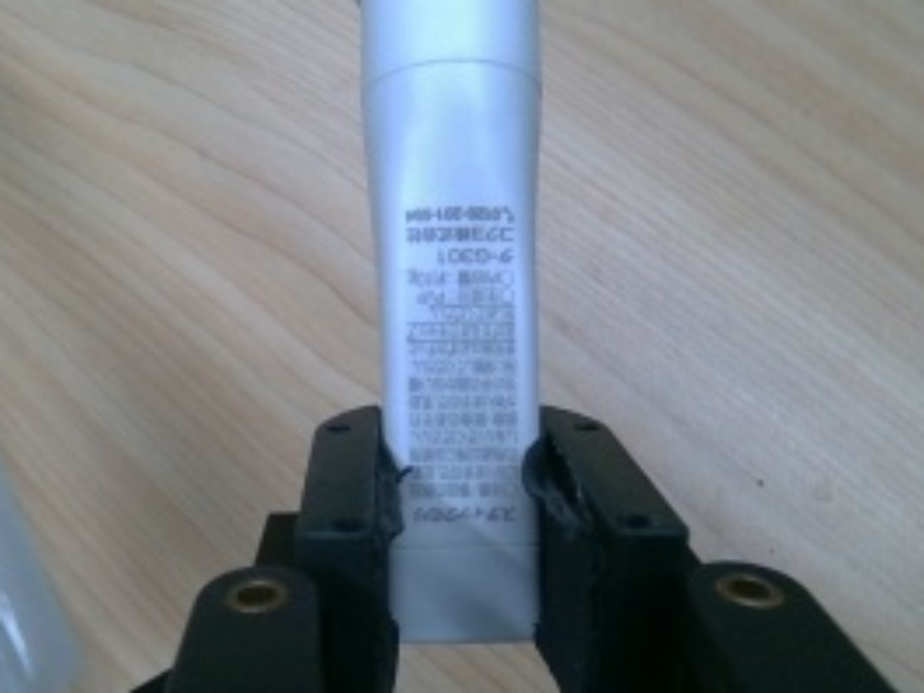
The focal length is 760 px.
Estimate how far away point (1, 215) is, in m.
0.218
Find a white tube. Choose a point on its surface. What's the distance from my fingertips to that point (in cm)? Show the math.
Where the fingertips would meet: pixel (451, 457), depth ≈ 11.2 cm
White tube: pixel (449, 57), depth ≈ 8.8 cm
Forward = object depth - fingertip depth = 8.8 - 11.2 = -2.4 cm
Right of the fingertips ≈ -0.2 cm
Down from the fingertips ≈ -4.8 cm
Total distance = √(forward² + right² + down²) = √((-2.4)² + (-0.2)² + (-4.8)²) = 5.4 cm
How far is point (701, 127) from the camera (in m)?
0.215
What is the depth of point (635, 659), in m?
0.074
